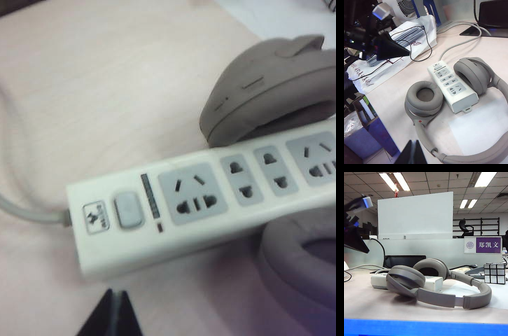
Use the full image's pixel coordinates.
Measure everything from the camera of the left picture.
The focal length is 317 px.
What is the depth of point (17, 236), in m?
0.21
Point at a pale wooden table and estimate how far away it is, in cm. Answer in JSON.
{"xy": [93, 84], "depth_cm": 26.8}
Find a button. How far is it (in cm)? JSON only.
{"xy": [128, 211], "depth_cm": 18.0}
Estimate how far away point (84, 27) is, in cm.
29.8
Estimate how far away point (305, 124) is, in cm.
21.3
